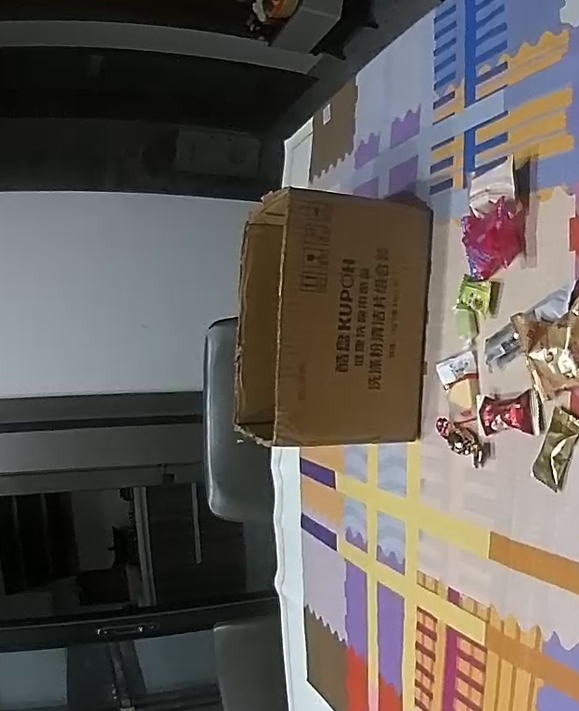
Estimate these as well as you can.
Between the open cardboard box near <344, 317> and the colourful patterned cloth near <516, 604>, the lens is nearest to the colourful patterned cloth.
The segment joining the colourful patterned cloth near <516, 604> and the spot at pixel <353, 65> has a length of 267.9cm.
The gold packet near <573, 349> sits 32.6cm from the camera.
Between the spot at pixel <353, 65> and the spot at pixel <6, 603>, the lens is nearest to the spot at pixel <353, 65>.
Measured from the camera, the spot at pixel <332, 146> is 79.8cm away.
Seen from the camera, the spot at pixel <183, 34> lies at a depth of 250.6cm.
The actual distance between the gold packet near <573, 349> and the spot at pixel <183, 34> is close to 280.9cm.
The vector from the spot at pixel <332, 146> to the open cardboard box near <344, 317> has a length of 39.4cm.
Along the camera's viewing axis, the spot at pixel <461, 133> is 50.5cm out.
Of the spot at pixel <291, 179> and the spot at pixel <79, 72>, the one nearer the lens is the spot at pixel <291, 179>.
